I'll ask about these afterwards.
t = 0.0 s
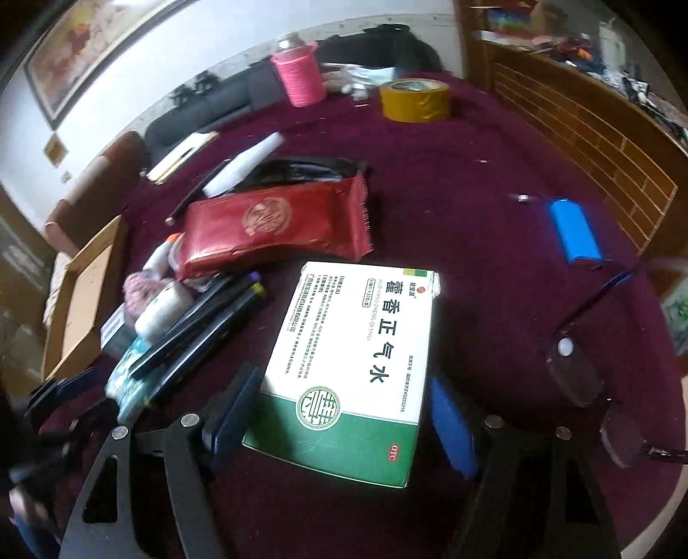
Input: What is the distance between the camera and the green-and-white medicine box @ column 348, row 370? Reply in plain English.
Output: About 10.6 centimetres from the camera.
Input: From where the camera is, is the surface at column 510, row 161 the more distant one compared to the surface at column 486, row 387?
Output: yes
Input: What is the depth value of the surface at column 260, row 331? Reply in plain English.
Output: 19.5 centimetres, roughly.
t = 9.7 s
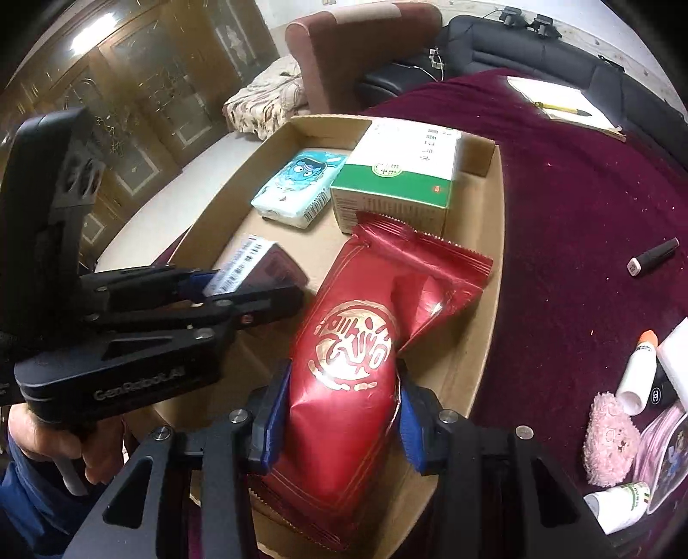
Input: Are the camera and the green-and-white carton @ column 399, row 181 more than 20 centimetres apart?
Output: no
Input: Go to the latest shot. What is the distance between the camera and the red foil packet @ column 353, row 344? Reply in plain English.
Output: About 10.5 centimetres.
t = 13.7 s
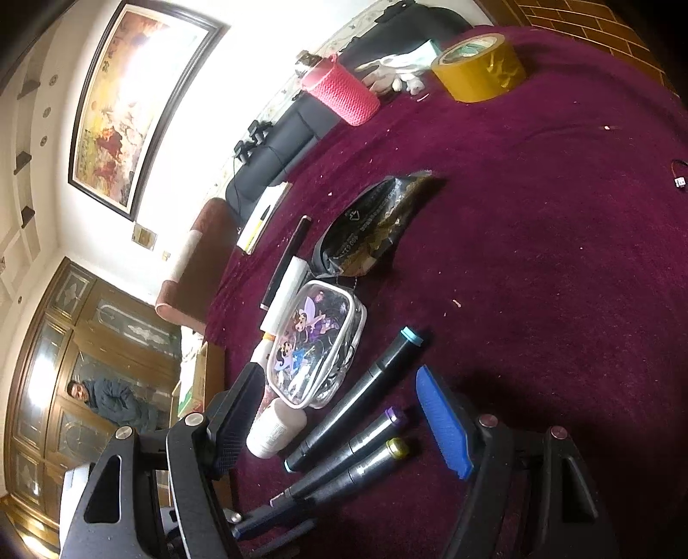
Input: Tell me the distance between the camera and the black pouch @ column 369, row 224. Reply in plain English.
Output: Its depth is about 20.7 centimetres.
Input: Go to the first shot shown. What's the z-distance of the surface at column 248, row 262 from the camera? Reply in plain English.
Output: About 20.7 centimetres from the camera.
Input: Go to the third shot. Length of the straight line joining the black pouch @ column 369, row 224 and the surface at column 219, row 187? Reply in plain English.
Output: approx 196.6 centimetres
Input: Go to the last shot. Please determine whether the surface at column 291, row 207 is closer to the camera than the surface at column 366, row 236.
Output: no
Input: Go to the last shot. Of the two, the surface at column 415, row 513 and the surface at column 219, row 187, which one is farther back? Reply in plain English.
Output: The surface at column 219, row 187 sits farther back.
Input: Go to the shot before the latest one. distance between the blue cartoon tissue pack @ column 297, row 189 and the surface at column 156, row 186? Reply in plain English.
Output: It's about 295.7 centimetres.
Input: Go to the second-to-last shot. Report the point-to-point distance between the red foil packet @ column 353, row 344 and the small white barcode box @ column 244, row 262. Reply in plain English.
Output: I get 7.2 centimetres.
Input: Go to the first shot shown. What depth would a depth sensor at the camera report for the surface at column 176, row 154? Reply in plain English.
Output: That's 53.5 centimetres.
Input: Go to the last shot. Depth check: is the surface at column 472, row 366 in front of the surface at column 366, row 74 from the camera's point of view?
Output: yes
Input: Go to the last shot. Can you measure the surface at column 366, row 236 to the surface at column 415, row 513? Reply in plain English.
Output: I'd say 19.7 centimetres.
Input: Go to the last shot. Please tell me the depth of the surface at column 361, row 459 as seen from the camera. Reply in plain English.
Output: That's 14.1 centimetres.
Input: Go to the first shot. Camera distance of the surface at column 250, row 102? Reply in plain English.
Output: 110.3 centimetres or so.
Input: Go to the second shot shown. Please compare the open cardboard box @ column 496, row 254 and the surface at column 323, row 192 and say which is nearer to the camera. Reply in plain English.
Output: The open cardboard box @ column 496, row 254 is closest.
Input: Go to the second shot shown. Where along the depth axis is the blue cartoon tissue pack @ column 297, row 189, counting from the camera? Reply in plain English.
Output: Somewhere near 19.0 centimetres.
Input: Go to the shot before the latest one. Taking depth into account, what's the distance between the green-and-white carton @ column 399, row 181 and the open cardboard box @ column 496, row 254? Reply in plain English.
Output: Around 6.8 centimetres.
